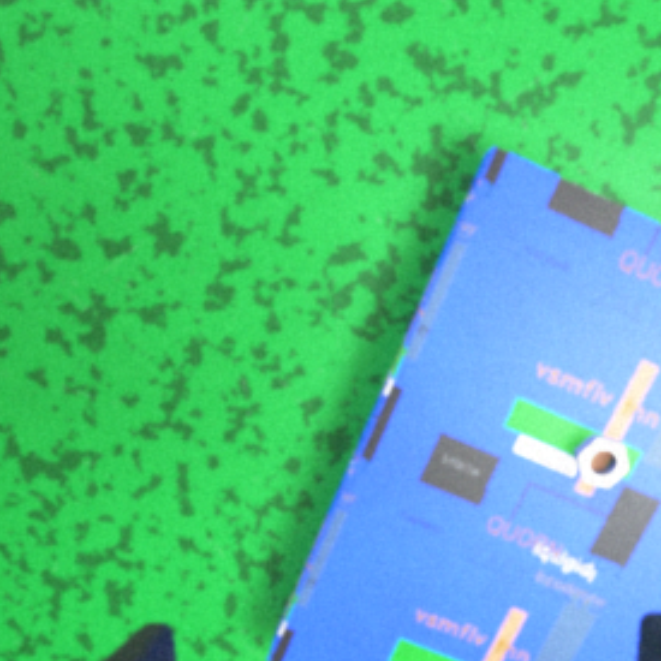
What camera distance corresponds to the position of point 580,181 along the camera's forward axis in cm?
27.4

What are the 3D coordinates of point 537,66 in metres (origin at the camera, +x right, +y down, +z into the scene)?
(0.075, -0.093, 0.272)

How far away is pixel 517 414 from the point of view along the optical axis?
0.259m

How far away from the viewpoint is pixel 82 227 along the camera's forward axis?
0.295 meters

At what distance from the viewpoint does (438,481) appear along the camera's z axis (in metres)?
0.264

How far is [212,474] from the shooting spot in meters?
0.300

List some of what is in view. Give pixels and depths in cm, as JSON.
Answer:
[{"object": "nut", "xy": [609, 469], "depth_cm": 25.4}, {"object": "book", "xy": [493, 496], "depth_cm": 26.3}]

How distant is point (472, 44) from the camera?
274 millimetres

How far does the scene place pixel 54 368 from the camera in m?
0.302

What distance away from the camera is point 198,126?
0.287 meters

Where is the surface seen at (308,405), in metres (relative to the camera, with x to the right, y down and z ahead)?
(-0.008, 0.031, 0.293)
